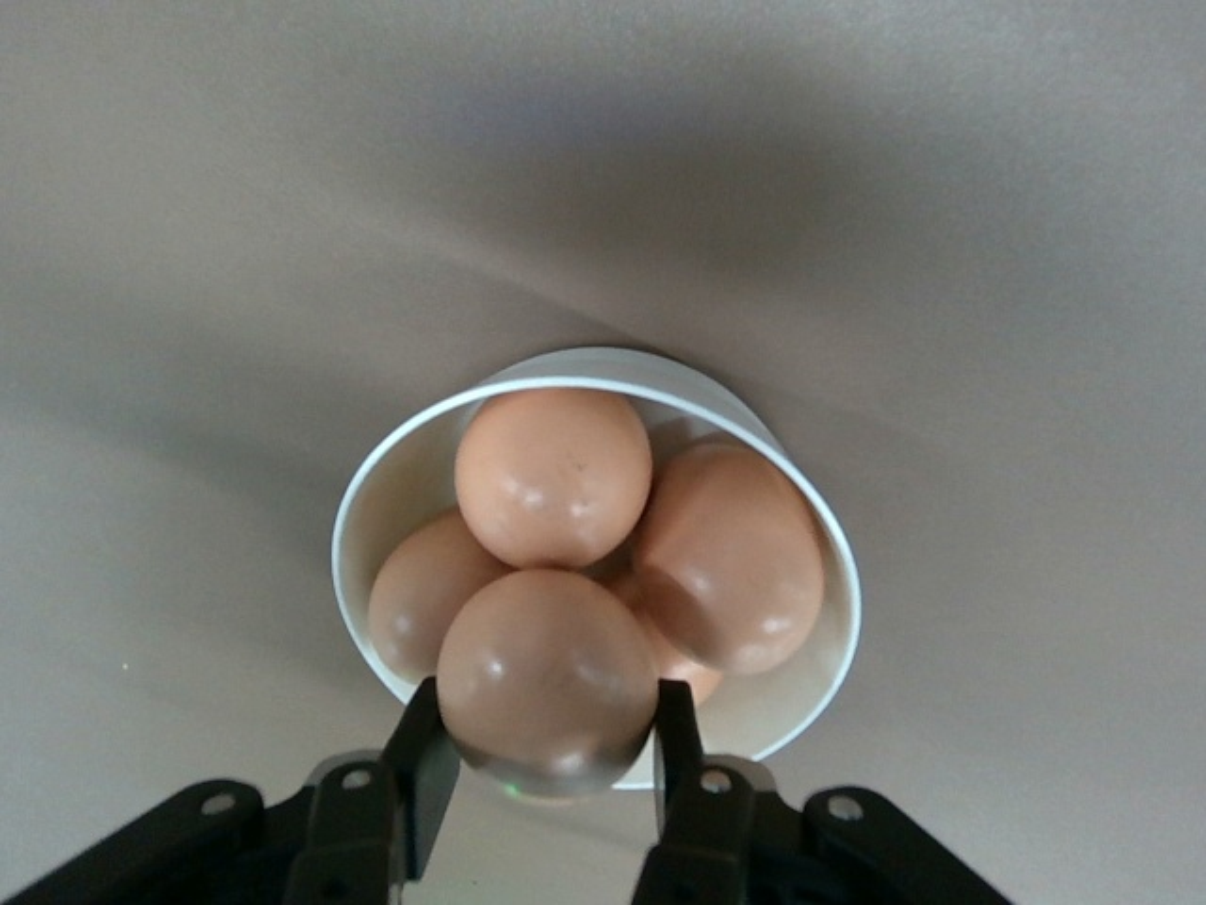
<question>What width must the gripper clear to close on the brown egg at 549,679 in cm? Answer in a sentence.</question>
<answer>The real-world width of the brown egg at 549,679 is close to 4.2 centimeters.</answer>
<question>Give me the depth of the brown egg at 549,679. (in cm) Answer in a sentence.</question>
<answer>Along the camera's viewing axis, the brown egg at 549,679 is 13.1 centimeters out.</answer>
